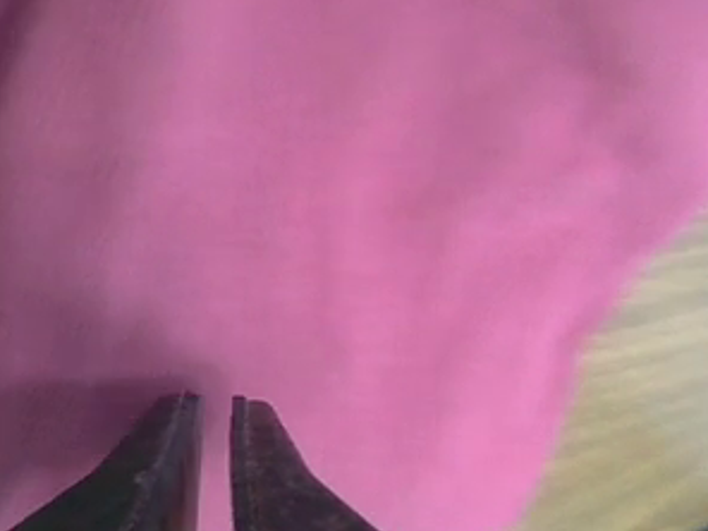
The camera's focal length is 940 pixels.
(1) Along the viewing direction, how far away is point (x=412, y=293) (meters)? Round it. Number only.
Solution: 0.20
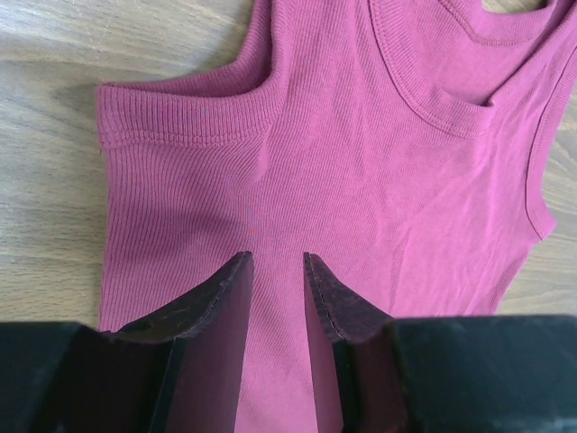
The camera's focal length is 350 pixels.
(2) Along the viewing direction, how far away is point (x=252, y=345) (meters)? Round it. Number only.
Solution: 0.21
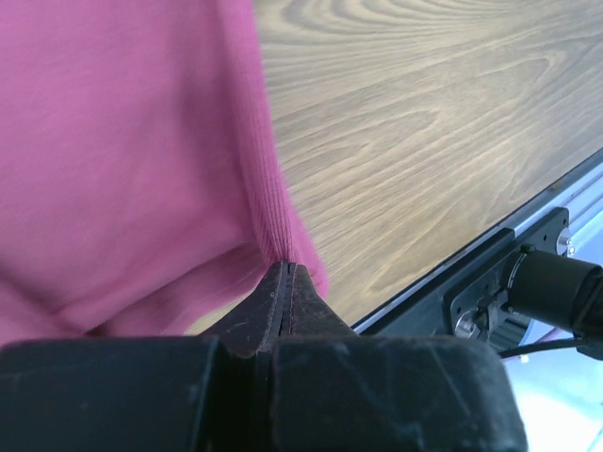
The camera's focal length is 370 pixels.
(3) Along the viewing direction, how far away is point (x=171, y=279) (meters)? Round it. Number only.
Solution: 0.17
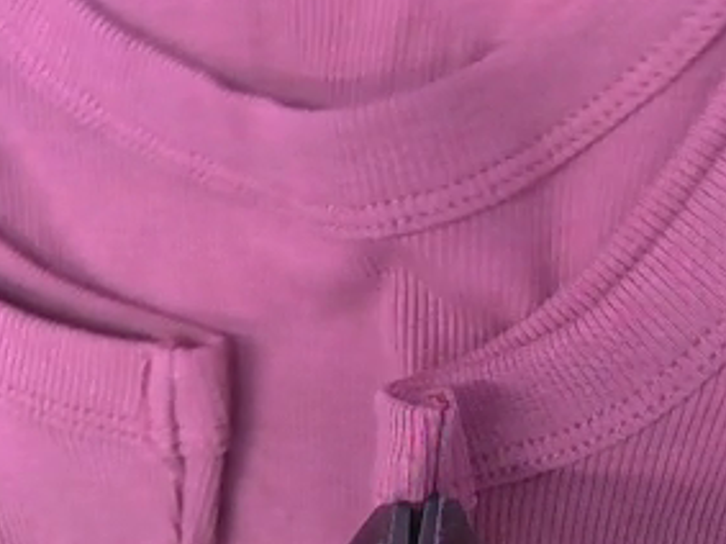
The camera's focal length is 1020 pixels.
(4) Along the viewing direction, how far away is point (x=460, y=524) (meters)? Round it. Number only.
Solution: 0.13
